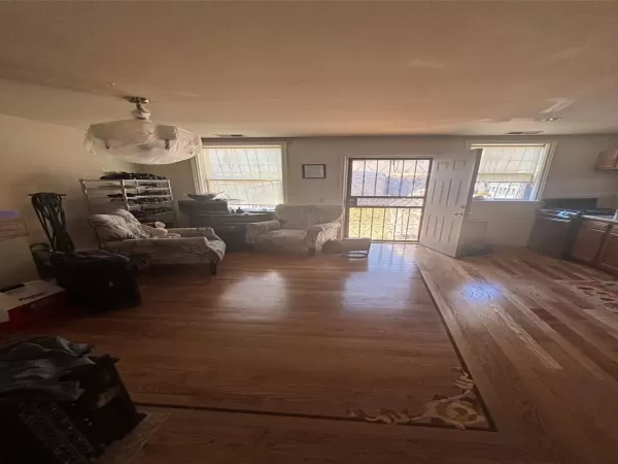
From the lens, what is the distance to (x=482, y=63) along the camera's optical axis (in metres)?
1.34

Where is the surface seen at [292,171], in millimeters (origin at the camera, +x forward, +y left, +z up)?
(4369, 282, 1134)

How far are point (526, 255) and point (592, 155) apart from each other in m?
1.98

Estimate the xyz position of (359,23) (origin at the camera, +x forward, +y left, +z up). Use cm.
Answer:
(104, -24, 96)

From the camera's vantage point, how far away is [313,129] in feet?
11.4

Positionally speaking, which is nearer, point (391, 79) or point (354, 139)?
point (391, 79)

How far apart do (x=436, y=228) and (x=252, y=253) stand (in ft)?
10.6

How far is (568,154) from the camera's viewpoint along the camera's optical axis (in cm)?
356

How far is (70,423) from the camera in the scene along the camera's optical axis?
1051 mm

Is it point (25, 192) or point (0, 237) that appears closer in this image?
point (0, 237)

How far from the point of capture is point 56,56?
1426 mm

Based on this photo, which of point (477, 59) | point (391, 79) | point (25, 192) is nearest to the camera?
point (477, 59)

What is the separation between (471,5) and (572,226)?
421cm

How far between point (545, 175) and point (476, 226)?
1348 mm

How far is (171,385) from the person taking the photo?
5.00 ft

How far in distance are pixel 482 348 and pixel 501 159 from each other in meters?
3.69

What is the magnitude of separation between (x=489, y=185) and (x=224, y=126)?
454 cm

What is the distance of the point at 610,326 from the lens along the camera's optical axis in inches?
72.9

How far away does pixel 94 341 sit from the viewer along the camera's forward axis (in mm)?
1925

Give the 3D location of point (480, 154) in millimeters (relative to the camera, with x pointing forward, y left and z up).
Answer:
(3027, -2391, 1073)

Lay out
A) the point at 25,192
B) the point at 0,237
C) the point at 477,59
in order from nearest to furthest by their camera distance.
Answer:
1. the point at 477,59
2. the point at 0,237
3. the point at 25,192

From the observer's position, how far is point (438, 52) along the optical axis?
1241mm
